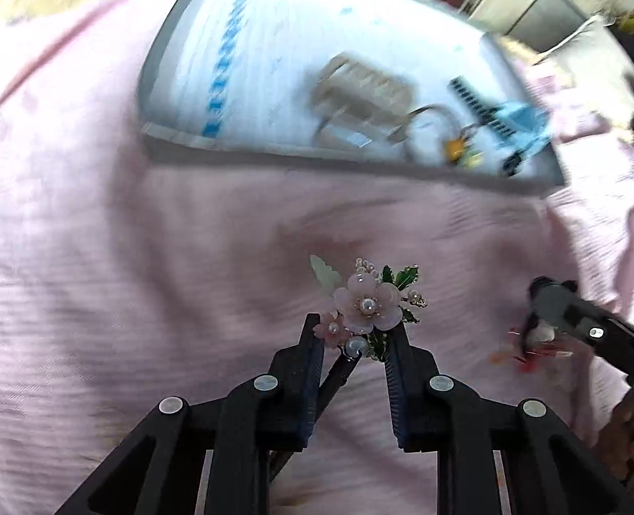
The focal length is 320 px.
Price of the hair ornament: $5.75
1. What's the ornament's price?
$5.75
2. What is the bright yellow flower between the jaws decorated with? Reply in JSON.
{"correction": "the flower is pale pink, not bright yellow", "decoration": "pearl-like beads and green leaves"}
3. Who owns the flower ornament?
Can't tell from the photo.
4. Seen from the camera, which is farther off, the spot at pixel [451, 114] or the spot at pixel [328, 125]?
The more distant is the spot at pixel [451, 114].
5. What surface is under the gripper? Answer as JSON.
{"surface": "wrinkled pink fabric"}
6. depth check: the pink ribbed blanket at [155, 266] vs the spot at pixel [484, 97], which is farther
The spot at pixel [484, 97] is farther.
